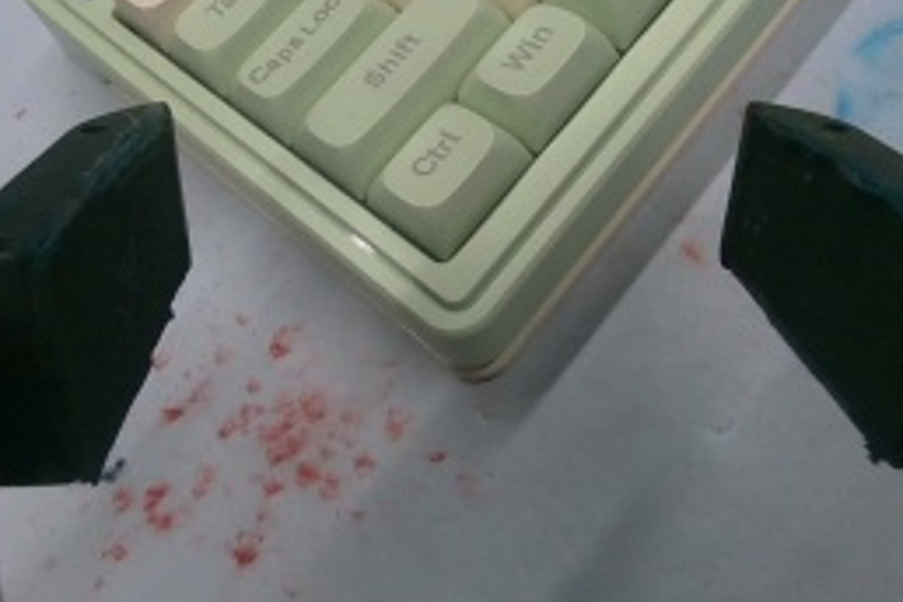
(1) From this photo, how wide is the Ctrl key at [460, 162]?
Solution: About 2.1 cm.
